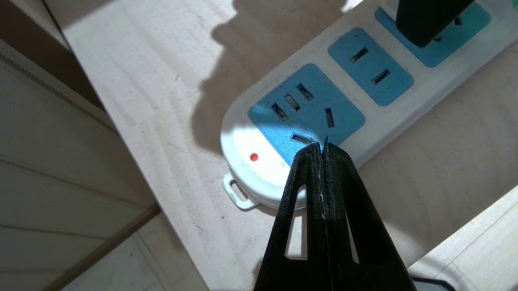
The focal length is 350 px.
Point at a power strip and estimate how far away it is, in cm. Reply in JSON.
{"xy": [401, 105], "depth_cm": 14.1}
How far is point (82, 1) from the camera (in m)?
0.199
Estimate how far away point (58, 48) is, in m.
0.194
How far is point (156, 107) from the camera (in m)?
0.178
